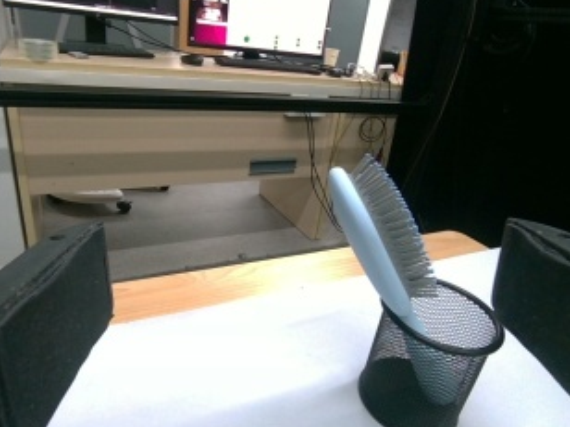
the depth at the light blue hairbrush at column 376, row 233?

Around 0.24 m.

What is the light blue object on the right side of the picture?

It is a hairbrush.

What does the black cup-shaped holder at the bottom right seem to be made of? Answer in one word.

Metal

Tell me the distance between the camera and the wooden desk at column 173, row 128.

Somewhere near 1.37 m.

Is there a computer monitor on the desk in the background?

Yes, there is.

